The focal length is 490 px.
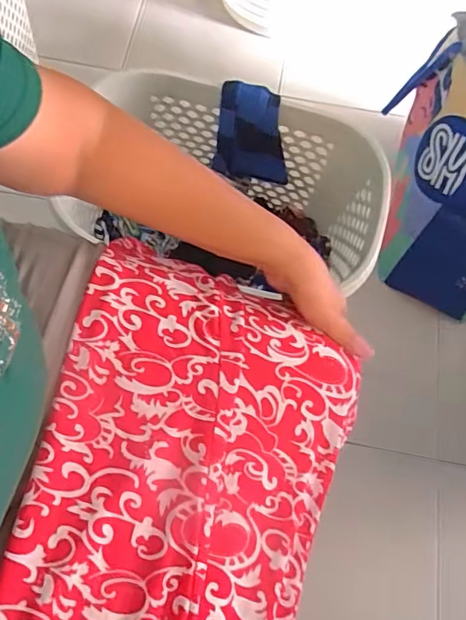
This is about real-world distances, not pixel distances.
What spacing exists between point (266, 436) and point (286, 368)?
0.06m

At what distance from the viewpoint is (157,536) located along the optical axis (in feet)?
1.31

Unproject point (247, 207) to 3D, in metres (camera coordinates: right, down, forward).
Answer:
(0.009, -0.093, 0.439)

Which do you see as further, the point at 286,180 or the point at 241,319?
the point at 286,180

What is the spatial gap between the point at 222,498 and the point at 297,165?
563 millimetres

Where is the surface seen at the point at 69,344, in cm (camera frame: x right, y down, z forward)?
(-14.1, 2.7, 40.2)

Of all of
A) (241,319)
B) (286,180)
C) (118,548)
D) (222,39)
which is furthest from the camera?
(222,39)

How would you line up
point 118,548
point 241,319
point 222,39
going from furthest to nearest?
point 222,39, point 241,319, point 118,548

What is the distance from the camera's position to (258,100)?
0.71 meters

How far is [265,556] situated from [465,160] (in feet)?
2.25

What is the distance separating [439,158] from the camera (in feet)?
2.82

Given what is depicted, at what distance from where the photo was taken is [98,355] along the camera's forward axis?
1.333 feet

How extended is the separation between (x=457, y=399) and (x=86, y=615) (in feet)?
2.71

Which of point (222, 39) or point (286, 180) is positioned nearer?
point (286, 180)

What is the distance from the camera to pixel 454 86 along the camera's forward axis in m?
0.82

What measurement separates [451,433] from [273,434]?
25.81 inches

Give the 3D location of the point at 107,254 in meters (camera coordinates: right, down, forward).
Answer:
(-0.122, -0.054, 0.451)

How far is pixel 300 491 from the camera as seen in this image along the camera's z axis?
0.47m

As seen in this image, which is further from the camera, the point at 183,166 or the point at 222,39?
the point at 222,39

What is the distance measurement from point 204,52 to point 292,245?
3.477 ft

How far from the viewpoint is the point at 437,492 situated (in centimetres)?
93.6

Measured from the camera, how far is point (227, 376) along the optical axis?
1.415ft

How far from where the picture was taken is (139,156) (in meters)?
0.41
